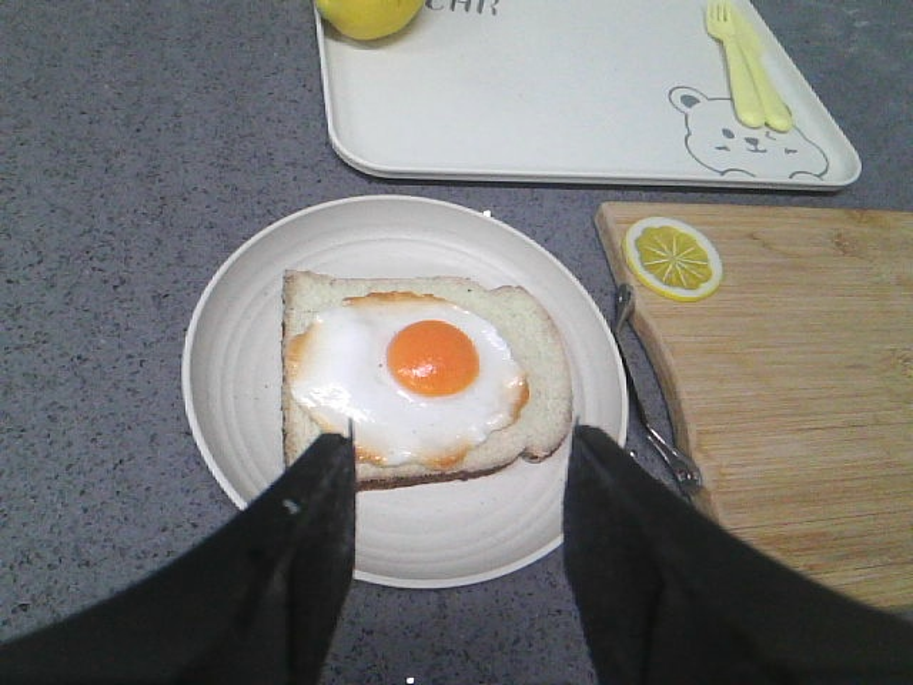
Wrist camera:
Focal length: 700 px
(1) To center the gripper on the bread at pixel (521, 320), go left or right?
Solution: Right.
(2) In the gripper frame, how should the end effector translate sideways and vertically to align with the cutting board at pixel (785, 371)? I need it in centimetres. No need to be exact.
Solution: Right by 18 cm, down by 9 cm.
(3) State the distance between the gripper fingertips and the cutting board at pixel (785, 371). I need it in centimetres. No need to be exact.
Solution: 31 cm.
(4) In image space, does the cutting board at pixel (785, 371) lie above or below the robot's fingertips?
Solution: Above.
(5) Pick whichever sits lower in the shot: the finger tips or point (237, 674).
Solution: Point (237, 674).
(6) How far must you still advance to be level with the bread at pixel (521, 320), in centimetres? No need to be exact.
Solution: 23 cm.
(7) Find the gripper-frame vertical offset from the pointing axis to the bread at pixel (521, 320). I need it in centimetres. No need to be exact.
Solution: Down by 5 cm.
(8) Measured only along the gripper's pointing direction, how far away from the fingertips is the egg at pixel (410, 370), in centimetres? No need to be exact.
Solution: 18 cm.
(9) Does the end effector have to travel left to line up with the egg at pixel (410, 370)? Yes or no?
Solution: Yes.
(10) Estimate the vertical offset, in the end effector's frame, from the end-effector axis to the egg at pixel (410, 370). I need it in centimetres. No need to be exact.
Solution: Down by 6 cm.
